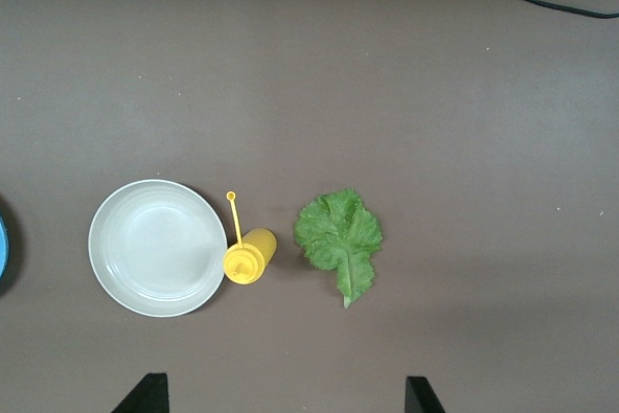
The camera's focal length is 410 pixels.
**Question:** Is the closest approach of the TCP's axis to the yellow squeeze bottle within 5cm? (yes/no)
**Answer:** No

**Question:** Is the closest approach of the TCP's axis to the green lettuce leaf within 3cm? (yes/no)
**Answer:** No

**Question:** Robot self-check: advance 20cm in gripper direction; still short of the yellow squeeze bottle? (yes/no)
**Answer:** Yes

